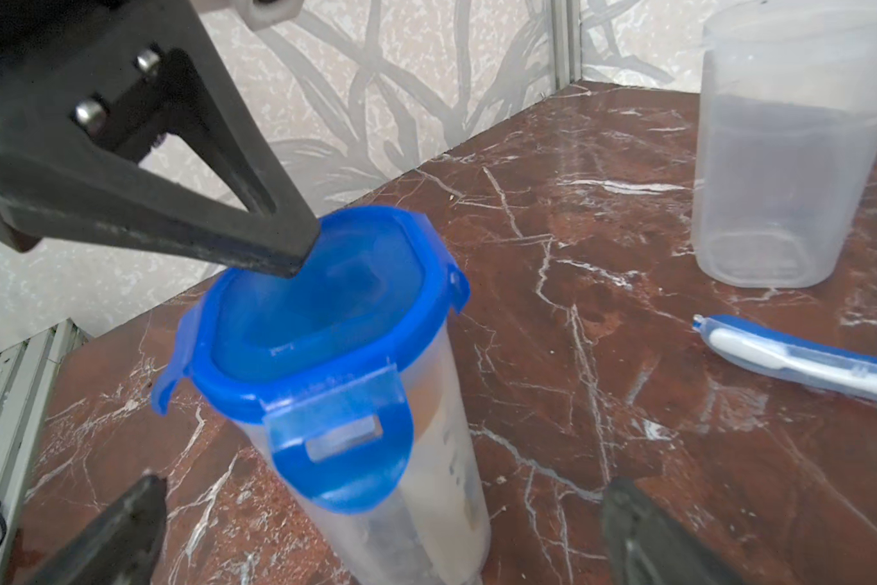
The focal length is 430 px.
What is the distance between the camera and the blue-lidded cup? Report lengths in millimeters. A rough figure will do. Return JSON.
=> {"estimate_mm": 102}
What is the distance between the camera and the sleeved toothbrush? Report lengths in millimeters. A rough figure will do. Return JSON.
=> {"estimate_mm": 198}
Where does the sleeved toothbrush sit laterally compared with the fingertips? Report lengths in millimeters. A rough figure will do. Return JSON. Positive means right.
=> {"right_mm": 212}
